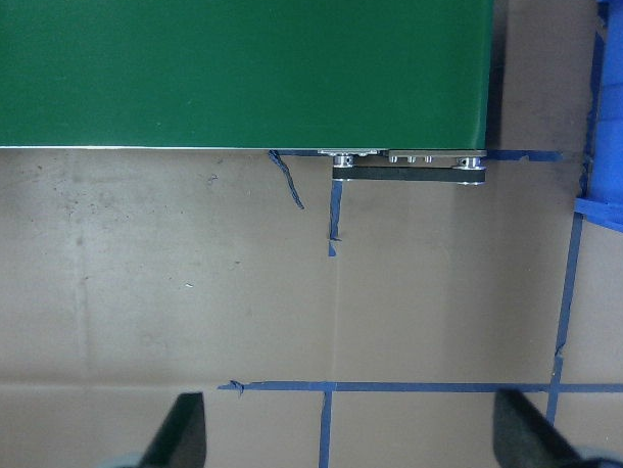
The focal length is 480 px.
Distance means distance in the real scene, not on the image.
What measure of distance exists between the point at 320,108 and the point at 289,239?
140 mm

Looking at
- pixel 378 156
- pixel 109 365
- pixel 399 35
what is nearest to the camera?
pixel 399 35

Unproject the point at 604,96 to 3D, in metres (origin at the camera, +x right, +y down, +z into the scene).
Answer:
(0.269, -0.126, 0.433)

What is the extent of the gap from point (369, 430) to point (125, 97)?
1.304ft

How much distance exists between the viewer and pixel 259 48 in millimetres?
362

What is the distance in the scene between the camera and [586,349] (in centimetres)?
49.1

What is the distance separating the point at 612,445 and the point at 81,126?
0.611 metres

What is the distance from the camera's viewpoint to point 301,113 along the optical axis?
37.1 centimetres

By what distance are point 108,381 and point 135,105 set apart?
0.934ft

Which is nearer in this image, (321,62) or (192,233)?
(321,62)

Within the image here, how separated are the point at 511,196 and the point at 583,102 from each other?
10.8 centimetres

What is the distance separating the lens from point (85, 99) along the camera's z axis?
1.196 feet

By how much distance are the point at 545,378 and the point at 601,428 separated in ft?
0.293

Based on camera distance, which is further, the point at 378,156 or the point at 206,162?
the point at 206,162

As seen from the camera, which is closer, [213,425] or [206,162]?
[206,162]

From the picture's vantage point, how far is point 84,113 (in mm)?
366

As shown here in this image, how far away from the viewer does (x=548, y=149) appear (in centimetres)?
45.1

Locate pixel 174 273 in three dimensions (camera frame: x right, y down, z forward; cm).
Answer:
(-13.4, 3.8, 46.5)

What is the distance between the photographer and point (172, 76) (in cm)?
36.4

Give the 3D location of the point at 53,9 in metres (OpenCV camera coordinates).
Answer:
(-0.194, -0.168, 0.353)

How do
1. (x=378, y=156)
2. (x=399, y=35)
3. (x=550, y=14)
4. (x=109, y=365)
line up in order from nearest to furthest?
(x=399, y=35) → (x=378, y=156) → (x=550, y=14) → (x=109, y=365)

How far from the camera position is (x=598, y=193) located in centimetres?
44.0

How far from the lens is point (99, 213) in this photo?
452 millimetres
